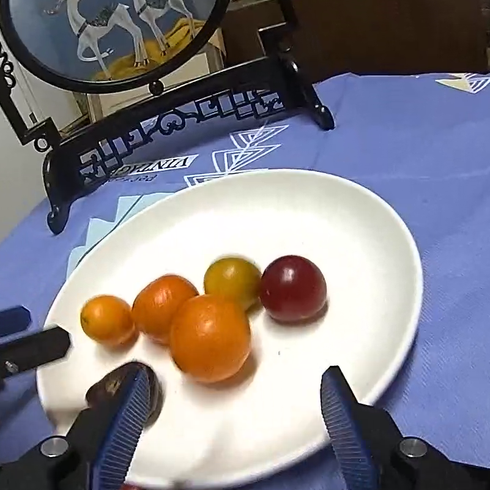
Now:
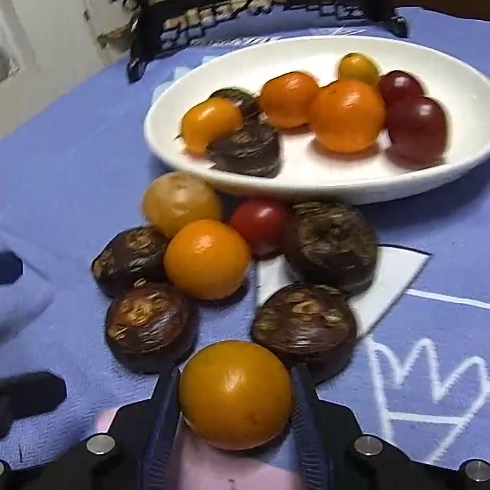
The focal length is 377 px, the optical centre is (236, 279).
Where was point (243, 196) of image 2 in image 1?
hidden
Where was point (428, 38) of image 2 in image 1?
[356, 122]
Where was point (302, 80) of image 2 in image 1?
[173, 290]
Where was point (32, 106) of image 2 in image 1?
out of view
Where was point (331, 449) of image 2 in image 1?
on the gripper
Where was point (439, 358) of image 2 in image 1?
out of view
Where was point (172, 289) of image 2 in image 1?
out of view
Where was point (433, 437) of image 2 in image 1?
out of view
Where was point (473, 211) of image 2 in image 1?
hidden
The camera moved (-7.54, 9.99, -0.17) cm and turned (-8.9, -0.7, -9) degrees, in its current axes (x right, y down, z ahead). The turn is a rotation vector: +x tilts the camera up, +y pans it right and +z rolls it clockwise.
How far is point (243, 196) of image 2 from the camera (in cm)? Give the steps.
In image 1: hidden, so can't triangulate
Depth ≈ 18.4 cm
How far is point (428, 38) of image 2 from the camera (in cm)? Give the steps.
In image 1: (356, 122)
Lens distortion: too large to triangulate
Depth ≈ 38.3 cm
